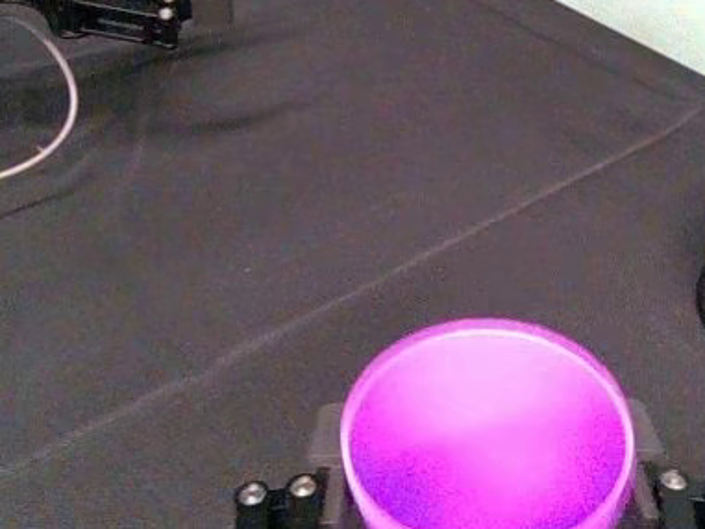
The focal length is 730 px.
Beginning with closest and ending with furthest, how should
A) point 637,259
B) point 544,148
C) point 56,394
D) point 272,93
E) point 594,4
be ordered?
1. point 56,394
2. point 637,259
3. point 544,148
4. point 272,93
5. point 594,4

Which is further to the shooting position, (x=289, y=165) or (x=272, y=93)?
(x=272, y=93)

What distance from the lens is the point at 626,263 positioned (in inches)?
12.11

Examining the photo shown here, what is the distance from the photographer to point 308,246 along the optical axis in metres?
0.329

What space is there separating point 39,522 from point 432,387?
149mm

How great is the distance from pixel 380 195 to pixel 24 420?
0.174 m

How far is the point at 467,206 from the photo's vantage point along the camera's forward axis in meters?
0.343

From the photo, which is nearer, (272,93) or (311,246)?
(311,246)

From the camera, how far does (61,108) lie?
42.4 cm

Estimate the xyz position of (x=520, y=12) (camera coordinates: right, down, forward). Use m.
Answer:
(0.118, -0.178, 0.489)

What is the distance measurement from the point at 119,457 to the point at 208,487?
34 millimetres

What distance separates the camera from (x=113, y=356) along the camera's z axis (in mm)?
291

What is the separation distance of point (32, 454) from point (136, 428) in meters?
0.034

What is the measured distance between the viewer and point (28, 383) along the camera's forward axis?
11.23 inches

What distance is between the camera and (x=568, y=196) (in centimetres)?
34.2

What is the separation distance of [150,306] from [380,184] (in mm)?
121

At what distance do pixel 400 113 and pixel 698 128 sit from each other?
0.539ft

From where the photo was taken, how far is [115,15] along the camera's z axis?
0.307 metres

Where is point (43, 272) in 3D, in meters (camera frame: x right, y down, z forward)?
(-0.131, 0.003, 0.327)

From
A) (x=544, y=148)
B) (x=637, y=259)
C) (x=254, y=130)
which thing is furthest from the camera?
(x=254, y=130)

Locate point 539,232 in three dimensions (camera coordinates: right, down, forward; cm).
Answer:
(8.5, -1.5, 32.6)

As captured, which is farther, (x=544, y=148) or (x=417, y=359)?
(x=544, y=148)

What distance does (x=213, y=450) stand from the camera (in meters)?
0.258
